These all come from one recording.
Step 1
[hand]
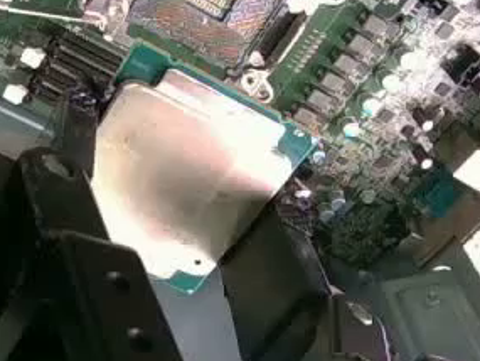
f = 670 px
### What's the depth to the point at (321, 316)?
I'd estimate 12.3 cm.

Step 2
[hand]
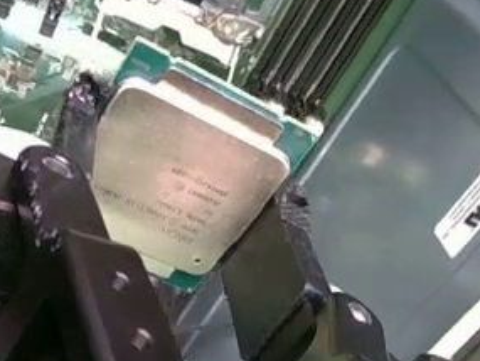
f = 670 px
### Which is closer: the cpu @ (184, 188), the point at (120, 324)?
It looks like the point at (120, 324) is nearer.

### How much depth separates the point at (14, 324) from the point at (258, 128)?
Approximately 5.4 cm.

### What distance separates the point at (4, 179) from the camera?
Maybe 10.9 cm.

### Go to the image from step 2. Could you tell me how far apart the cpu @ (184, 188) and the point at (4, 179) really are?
About 4.7 cm apart.

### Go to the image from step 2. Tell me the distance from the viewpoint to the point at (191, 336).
38.3 cm, roughly.

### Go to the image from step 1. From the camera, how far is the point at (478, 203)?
Roughly 34.7 cm.

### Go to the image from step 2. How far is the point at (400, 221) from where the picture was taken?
Its depth is about 25.5 cm.

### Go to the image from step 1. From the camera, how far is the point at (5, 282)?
It's 10.0 cm away.

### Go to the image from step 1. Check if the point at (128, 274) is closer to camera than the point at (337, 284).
Yes

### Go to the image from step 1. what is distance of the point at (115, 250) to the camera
That's 9.3 cm.

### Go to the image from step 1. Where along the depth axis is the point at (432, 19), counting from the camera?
About 31.9 cm.

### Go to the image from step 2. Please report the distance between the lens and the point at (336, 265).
The depth is 28.3 cm.

